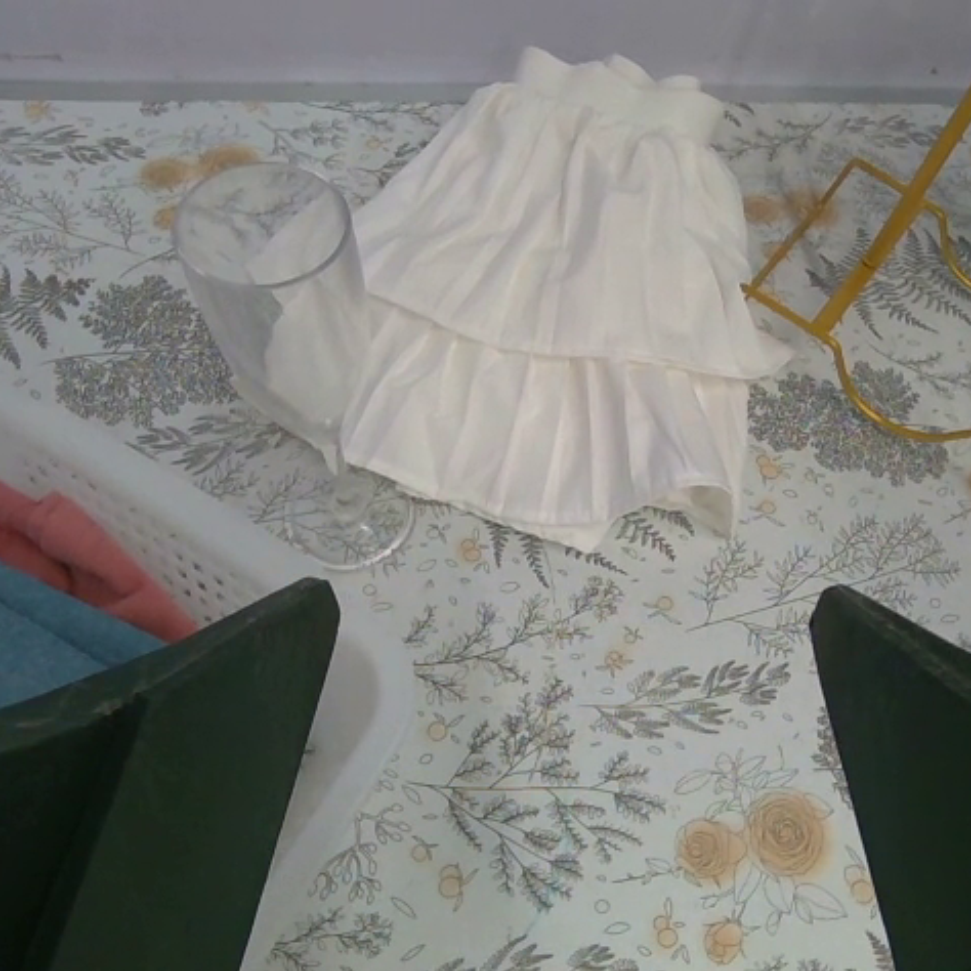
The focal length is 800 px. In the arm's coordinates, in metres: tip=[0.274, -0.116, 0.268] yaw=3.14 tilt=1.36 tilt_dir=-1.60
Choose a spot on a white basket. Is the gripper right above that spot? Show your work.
White basket: pixel (218, 564)
Spot straight below the gripper: (502, 795)
Offset right in the picture ≈ -0.118 m
Offset up in the picture ≈ 0.070 m
Picture right, in the arm's axes = (cos(yaw), sin(yaw)) = (cos(3.14), sin(3.14)) = (-1.000, 0.002)
Picture up, in the arm's axes = (-sin(yaw), cos(yaw)) = (-0.002, -1.000)
Move = offset right × picture right + offset up × picture up = -0.118 × (-1.000, 0.002) + 0.070 × (-0.002, -1.000) = (0.118, -0.070) m
Target = tip + move = (0.274, -0.116) + (0.118, -0.070) = (0.392, -0.186) m
Length of the move = √(0.118² + (-0.070)²) = 0.137 m
Lined up (within 0.02 m)? 0.137 ≥ 0.02, so no
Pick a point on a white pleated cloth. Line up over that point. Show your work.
White pleated cloth: pixel (564, 343)
Spot straight below the gripper: (502, 795)
Offset right in the picture ≈ 0.022 m
Offset up in the picture ≈ 0.229 m
Picture right, in the arm's axes = (cos(yaw), sin(yaw)) = (cos(3.14), sin(3.14)) = (-1.000, 0.002)
Picture up, in the arm's axes = (-sin(yaw), cos(yaw)) = (-0.002, -1.000)
Move = offset right × picture right + offset up × picture up = 0.022 × (-1.000, 0.002) + 0.229 × (-0.002, -1.000) = (-0.022, -0.229) m
Target = tip + move = (0.274, -0.116) + (-0.022, -0.229) = (0.252, -0.345) m
Length of the move = √((-0.022)² + (-0.229)²) = 0.230 m
Lined up to begin with (within 0.02 m)? 0.230 ≥ 0.02, so no
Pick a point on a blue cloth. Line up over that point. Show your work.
Blue cloth: pixel (9, 640)
Spot straight below the gripper: (502, 795)
Offset right in the picture ≈ -0.178 m
Offset up in the picture ≈ 0.033 m
Picture right, in the arm's axes = (cos(yaw), sin(yaw)) = (cos(3.14), sin(3.14)) = (-1.000, 0.002)
Picture up, in the arm's axes = (-sin(yaw), cos(yaw)) = (-0.002, -1.000)
Move = offset right × picture right + offset up × picture up = -0.178 × (-1.000, 0.002) + 0.033 × (-0.002, -1.000) = (0.178, -0.033) m
Target = tip + move = (0.274, -0.116) + (0.178, -0.033) = (0.452, -0.149) m
Length of the move = √(0.178² + (-0.033)²) = 0.181 m
Lined up to begin with (within 0.02 m)? 0.181 ≥ 0.02, so no
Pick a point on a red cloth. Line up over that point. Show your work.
Red cloth: pixel (50, 537)
Spot straight below the gripper: (502, 795)
Offset right in the picture ≈ -0.192 m
Offset up in the picture ≈ 0.086 m
Picture right, in the arm's axes = (cos(yaw), sin(yaw)) = (cos(3.14), sin(3.14)) = (-1.000, 0.002)
Picture up, in the arm's axes = (-sin(yaw), cos(yaw)) = (-0.002, -1.000)
Move = offset right × picture right + offset up × picture up = -0.192 × (-1.000, 0.002) + 0.086 × (-0.002, -1.000) = (0.192, -0.086) m
Target = tip + move = (0.274, -0.116) + (0.192, -0.086) = (0.466, -0.202) m
Length of the move = √(0.192² + (-0.086)²) = 0.210 m
Lined up to begin with (within 0.02 m)? 0.210 ≥ 0.02, so no
